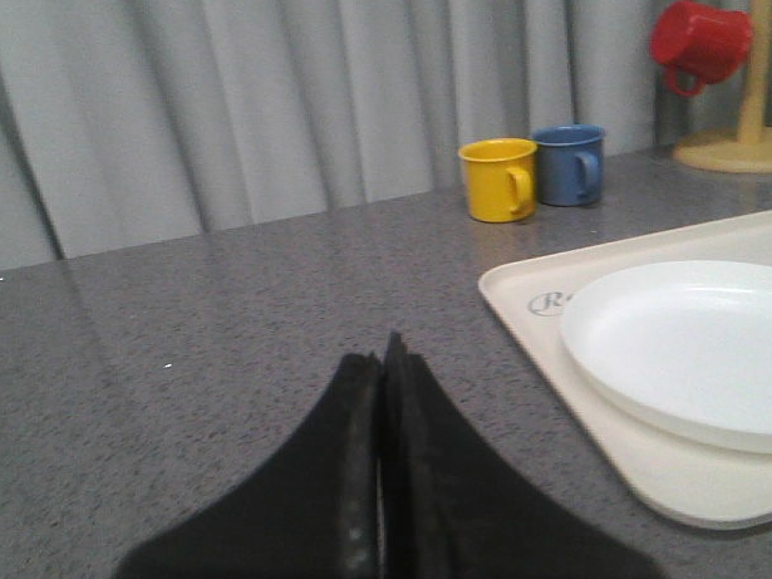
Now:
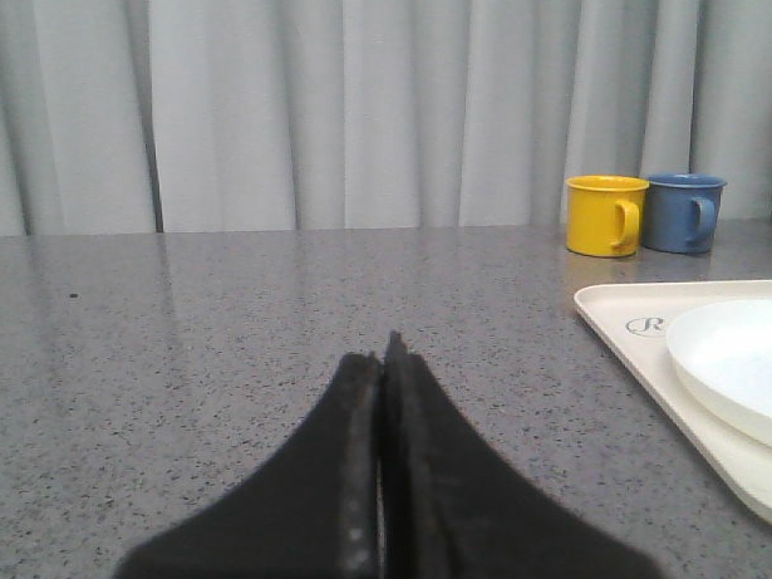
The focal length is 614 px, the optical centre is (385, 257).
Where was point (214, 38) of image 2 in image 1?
[72, 52]
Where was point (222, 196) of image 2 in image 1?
[118, 214]
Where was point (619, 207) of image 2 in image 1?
[510, 176]
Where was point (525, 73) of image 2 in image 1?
[406, 43]
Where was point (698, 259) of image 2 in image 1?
[591, 210]
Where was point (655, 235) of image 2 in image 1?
[549, 193]
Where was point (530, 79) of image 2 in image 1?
[412, 49]
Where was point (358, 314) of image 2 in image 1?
[278, 336]
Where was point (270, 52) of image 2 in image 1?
[138, 58]
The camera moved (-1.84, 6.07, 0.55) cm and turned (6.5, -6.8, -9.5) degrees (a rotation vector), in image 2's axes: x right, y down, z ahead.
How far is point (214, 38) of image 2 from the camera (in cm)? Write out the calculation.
In image 1: (72, 52)
Lens distortion: small
With the camera's turn undone = (72, 52) rotated by (-6.5, 6.8, 9.5) degrees = (196, 96)
Parallax in y = 96 - 38 = 58 px
Pixels from centre = 96 - 257 = -161 px
Depth = (focal length * move down - pixels from centre * move ahead) / parallax = (614 * 6.07 - (-161) * 0.55) / 58 = (3726.98 - (-88.55)) / 58 = 3815.53 / 58 = 65.8 cm
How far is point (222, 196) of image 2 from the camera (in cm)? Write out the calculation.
In image 1: (118, 214)
Lens distortion: small
With the camera's turn undone = (118, 214) rotated by (-6.5, 6.8, 9.5) degrees = (206, 248)
Parallax in y = 248 - 196 = 52 px
Pixels from centre = 248 - 257 = -9 px
Depth = (focal length * move down - pixels from centre * move ahead) / parallax = (614 * 6.07 - (-9) * 0.55) / 52 = (3726.98 - (-4.95)) / 52 = 3731.93 / 52 = 71.8 cm
